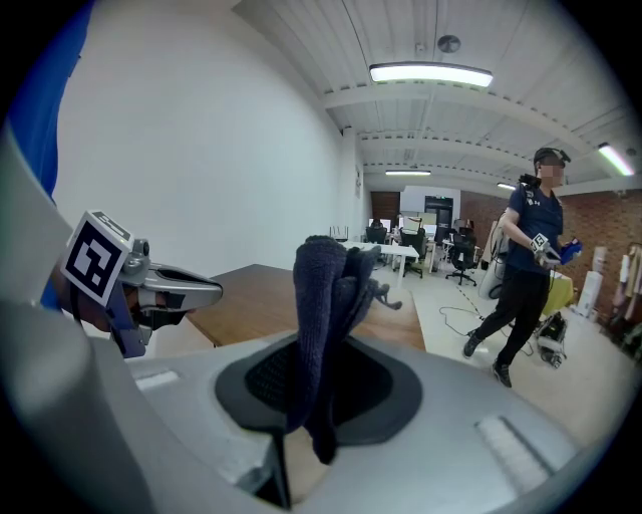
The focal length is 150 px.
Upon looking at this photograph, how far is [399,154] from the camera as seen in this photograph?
317.3 cm

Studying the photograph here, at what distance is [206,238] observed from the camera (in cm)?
72.2

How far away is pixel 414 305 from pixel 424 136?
348.4 centimetres

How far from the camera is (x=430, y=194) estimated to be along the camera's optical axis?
435.0cm

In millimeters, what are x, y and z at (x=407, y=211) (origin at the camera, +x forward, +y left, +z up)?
(4740, -2998, 1581)

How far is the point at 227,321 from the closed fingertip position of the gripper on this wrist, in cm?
42.2

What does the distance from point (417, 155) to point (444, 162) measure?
82.6cm

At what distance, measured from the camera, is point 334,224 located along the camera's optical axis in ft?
8.212

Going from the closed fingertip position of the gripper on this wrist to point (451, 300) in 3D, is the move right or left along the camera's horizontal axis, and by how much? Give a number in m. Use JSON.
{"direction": "right", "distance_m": 2.029}

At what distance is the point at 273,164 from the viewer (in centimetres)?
109.1

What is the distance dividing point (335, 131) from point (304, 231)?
1917mm

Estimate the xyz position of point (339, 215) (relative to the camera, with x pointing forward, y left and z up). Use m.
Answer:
(2.697, -0.326, 0.756)

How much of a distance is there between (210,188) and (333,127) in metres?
2.320

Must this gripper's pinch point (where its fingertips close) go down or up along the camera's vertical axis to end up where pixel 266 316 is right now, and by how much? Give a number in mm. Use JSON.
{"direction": "down", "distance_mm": 137}

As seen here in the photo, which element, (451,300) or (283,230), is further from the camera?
(451,300)

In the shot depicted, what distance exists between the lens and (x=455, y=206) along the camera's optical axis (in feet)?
13.206

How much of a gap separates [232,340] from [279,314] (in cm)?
17.0

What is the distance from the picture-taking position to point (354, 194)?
263.4 cm

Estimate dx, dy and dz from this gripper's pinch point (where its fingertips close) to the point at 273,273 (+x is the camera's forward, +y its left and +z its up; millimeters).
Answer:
(730, 269, -44)

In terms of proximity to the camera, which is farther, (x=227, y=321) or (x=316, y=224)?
(x=316, y=224)

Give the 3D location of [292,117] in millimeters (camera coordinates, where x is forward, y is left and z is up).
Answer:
(1161, 288, 1362)

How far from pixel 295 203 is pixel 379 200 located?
14.778 feet

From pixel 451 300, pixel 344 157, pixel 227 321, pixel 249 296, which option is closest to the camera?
pixel 227 321

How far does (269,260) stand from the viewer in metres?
1.215

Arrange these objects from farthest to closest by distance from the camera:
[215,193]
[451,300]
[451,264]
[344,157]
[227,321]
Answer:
[451,264], [344,157], [451,300], [215,193], [227,321]

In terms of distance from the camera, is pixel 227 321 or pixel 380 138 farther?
pixel 380 138

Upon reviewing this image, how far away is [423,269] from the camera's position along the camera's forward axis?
10.918ft
